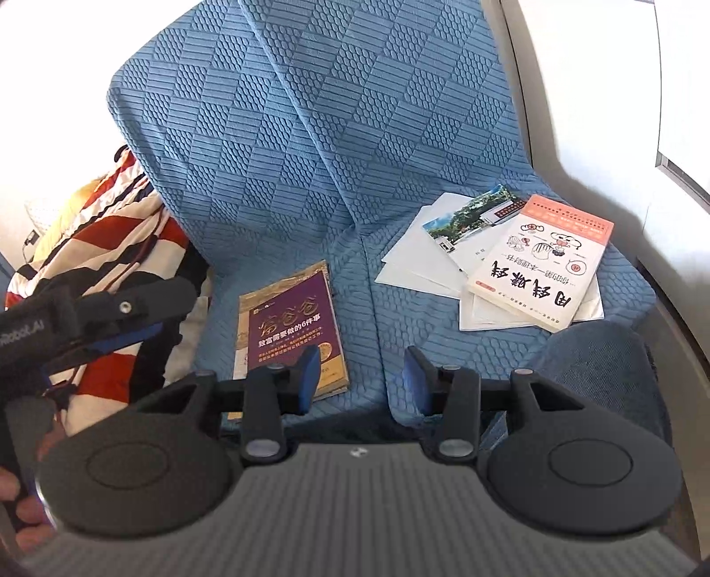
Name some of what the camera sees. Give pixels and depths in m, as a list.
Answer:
- blue sofa cover [311,155]: 0.492 m
- white cartoon-cover book [542,261]: 0.377 m
- purple book [294,334]: 0.461 m
- photo card [473,213]: 0.495 m

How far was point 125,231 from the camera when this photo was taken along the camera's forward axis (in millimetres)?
602

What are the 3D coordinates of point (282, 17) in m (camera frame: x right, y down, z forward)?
(-0.109, -0.360, 0.337)

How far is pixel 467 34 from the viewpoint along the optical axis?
14.21 inches

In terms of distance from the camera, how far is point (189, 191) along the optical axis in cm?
53.7

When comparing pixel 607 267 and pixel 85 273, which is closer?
pixel 607 267

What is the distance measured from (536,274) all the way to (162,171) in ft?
2.097

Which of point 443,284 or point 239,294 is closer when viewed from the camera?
point 443,284

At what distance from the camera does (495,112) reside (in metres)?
0.434

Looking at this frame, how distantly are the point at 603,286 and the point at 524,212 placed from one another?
0.170 meters

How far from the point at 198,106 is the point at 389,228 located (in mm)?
391

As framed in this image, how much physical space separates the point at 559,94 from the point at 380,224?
405mm

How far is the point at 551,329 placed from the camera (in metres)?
0.317

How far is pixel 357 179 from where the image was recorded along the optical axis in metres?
0.495

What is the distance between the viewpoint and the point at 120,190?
1.006 metres

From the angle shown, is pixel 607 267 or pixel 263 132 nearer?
pixel 607 267

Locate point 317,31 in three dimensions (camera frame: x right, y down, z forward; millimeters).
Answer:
(-60, -341, 356)

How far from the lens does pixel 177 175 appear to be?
20.29 inches
